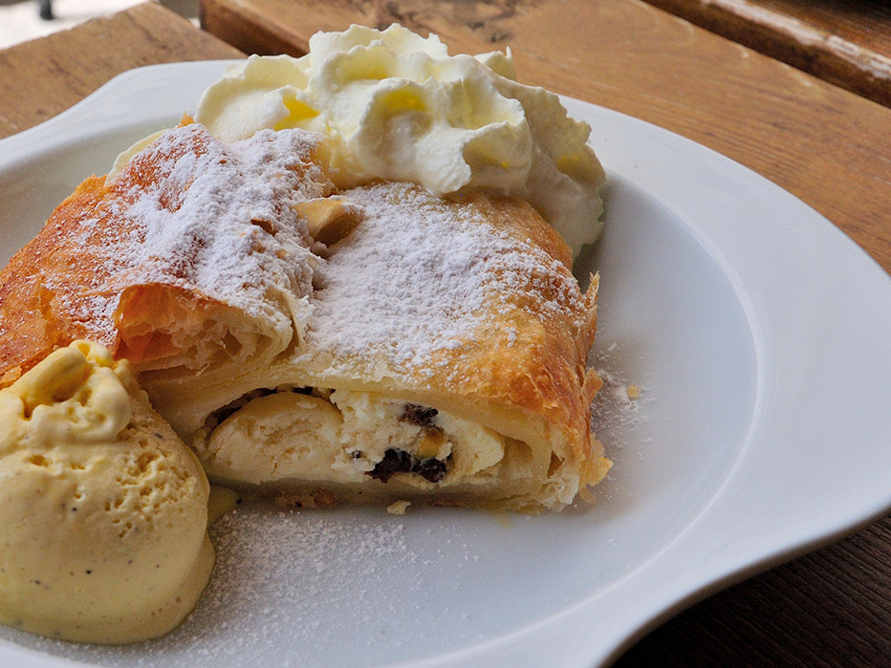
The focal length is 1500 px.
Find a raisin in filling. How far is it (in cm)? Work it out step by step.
Position in the image: (407, 466)
Endpoints: (365, 472), (447, 468)
Span in pixels = √((447 − 365)² + (472 − 468)²) = 82 px
True span ≈ 1.6 cm
Depth = focal length × true span ÷ span in pixels = 1500 × 1.6 ÷ 82 = 29.3 cm
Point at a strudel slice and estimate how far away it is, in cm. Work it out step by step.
Position in the image: (316, 326)
Endpoints: (23, 252), (592, 395)
Span in pixels = √((592 − 23)² + (395 − 252)²) = 587 px
True span ≈ 11.2 cm
Depth = focal length × true span ÷ span in pixels = 1500 × 11.2 ÷ 587 = 28.6 cm
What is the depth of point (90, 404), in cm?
26.0
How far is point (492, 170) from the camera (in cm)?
31.3
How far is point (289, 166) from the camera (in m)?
0.304
